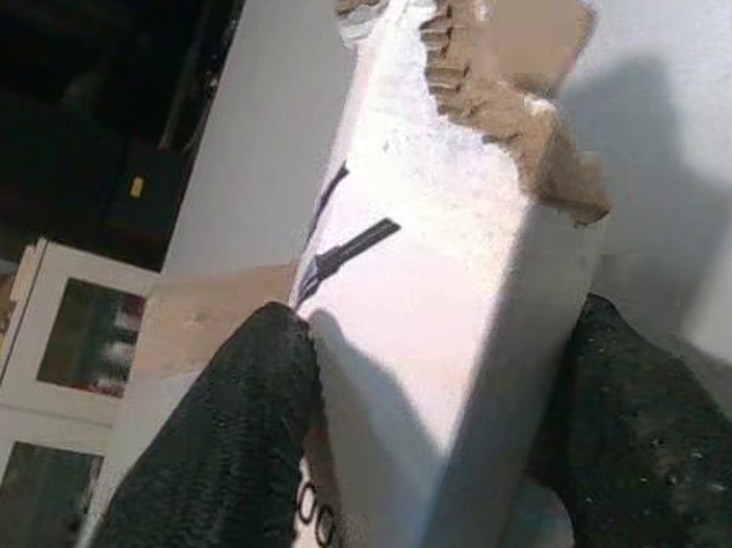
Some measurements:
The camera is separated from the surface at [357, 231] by 0.103 m.
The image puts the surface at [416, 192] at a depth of 0.094 m.
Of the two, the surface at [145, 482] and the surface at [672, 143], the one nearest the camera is the surface at [145, 482].
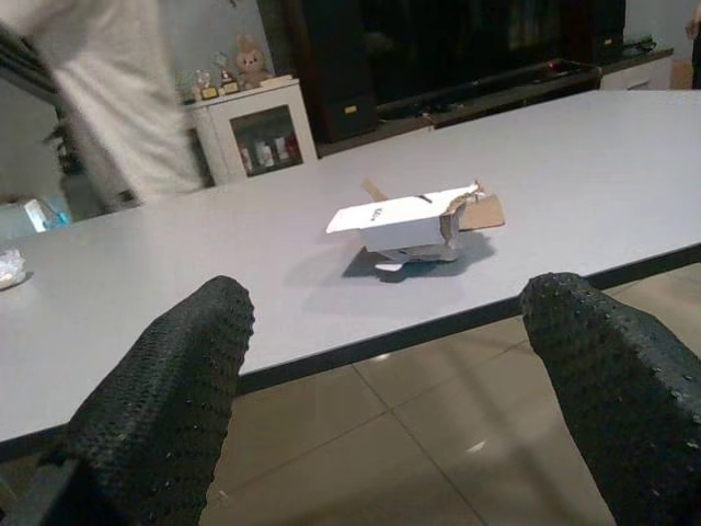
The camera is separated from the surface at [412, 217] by 0.333 m.
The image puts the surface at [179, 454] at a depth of 0.065 m.
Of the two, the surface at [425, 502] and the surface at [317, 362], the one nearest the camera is the surface at [317, 362].
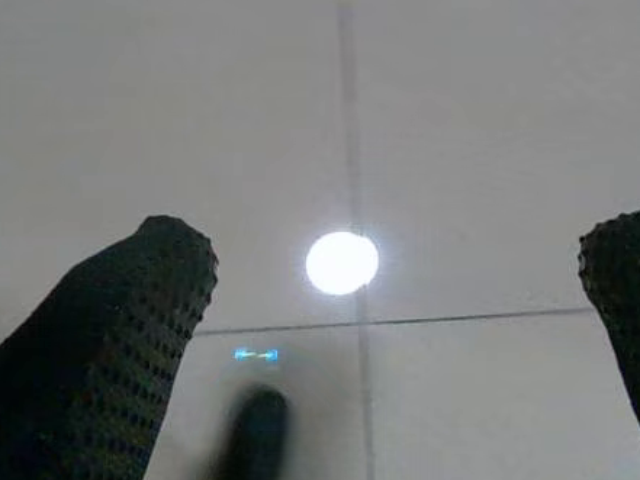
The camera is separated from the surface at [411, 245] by 0.650 m.
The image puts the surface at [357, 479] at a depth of 0.618 m.
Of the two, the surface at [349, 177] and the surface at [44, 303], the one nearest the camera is the surface at [44, 303].
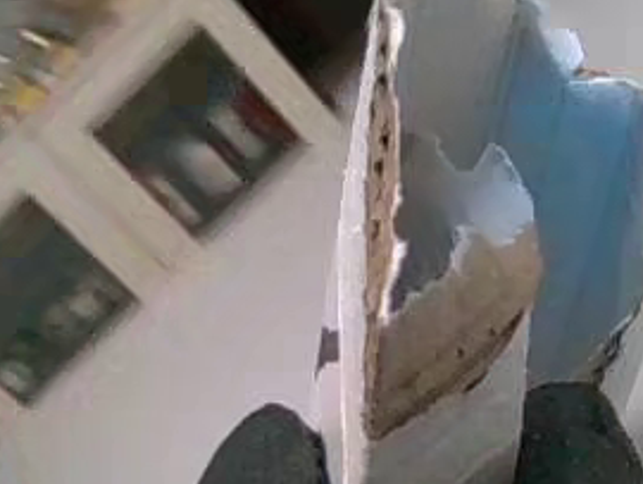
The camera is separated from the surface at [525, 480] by 0.075 m.
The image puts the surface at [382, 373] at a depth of 0.066 m.
